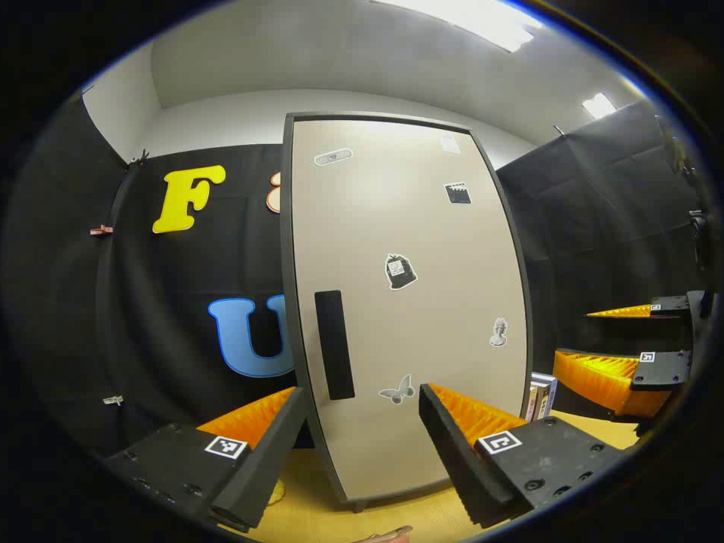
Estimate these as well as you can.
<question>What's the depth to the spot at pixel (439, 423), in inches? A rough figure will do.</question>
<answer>4</answer>
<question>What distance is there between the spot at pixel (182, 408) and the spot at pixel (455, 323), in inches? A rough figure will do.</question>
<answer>35</answer>
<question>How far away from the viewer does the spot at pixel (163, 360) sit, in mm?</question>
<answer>539</answer>
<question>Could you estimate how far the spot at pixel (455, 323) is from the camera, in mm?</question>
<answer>289</answer>
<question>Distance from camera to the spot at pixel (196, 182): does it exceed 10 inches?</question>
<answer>yep</answer>
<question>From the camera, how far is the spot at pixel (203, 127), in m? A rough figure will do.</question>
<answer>0.77</answer>
